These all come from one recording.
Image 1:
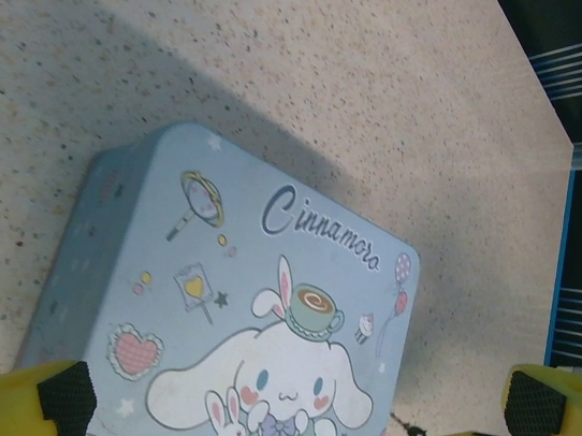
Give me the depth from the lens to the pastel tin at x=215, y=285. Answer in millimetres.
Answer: 150
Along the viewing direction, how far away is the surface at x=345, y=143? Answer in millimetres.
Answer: 316
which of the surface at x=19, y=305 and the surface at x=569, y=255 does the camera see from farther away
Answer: surface at x=569, y=255
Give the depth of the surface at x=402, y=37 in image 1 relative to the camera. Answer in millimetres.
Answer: 367
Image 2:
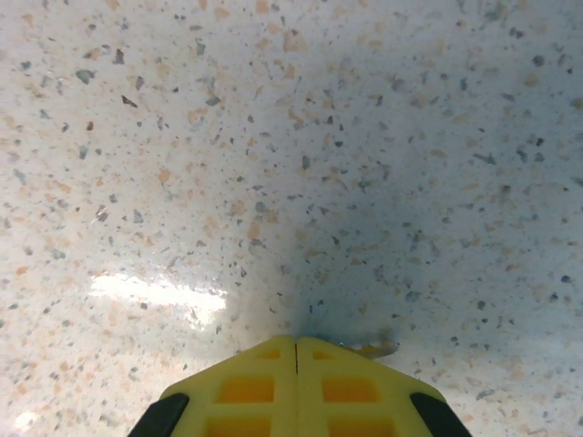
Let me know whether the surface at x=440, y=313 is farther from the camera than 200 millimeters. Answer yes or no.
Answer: No.
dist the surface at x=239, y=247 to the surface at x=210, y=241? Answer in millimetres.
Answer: 8
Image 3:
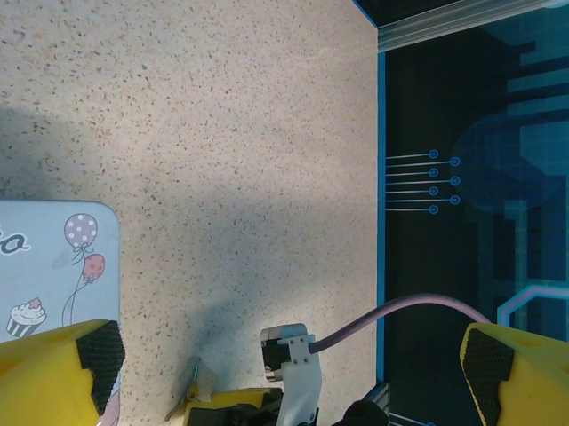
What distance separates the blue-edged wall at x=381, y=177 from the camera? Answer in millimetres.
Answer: 717
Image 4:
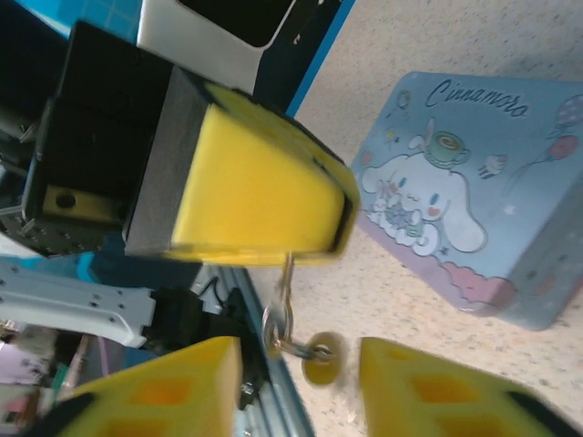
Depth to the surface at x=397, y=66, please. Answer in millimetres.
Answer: 445
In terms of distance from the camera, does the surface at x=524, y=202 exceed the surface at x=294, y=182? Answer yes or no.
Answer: Yes.
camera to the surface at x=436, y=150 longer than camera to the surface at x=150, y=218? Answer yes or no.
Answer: Yes.
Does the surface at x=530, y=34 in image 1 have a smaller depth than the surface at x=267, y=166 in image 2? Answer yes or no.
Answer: No.
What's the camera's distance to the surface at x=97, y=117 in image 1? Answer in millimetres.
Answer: 194
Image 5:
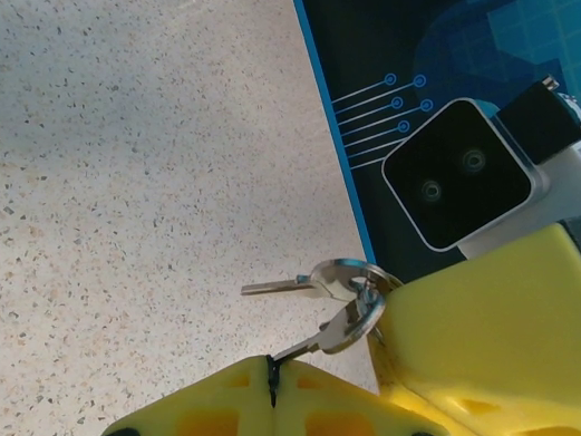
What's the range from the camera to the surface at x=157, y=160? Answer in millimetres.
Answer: 312
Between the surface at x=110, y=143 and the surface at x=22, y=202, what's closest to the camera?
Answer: surface at x=22, y=202
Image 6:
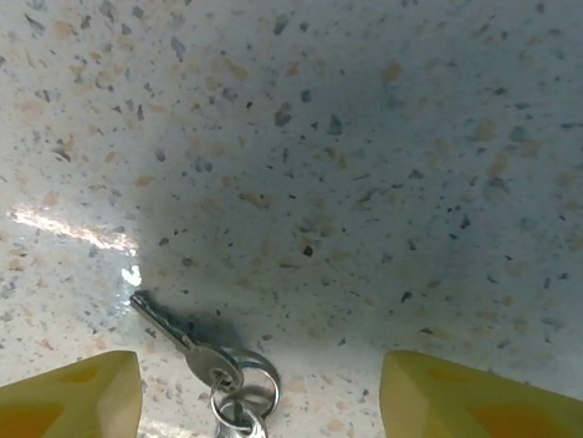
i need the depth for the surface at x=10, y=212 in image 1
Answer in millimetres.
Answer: 170
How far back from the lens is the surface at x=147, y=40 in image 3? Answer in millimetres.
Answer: 281
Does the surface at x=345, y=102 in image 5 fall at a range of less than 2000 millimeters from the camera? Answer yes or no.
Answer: Yes.
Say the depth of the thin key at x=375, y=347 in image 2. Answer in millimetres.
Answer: 97
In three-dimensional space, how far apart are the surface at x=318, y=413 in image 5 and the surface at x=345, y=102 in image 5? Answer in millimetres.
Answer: 667
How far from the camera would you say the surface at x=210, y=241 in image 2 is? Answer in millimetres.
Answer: 93
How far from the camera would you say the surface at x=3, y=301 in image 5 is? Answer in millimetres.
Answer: 197
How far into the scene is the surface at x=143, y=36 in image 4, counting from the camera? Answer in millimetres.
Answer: 127
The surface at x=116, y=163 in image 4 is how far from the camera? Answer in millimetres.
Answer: 120
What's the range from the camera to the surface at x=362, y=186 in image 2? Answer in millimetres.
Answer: 86
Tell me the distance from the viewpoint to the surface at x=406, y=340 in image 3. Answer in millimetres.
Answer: 702
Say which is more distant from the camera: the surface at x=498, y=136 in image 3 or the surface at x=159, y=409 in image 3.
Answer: surface at x=498, y=136 in image 3
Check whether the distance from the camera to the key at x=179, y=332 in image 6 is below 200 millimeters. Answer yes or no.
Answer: Yes.
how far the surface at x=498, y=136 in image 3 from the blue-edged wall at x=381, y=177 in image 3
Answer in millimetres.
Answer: 219
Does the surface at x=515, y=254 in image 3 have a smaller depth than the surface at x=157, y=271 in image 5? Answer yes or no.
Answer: No.
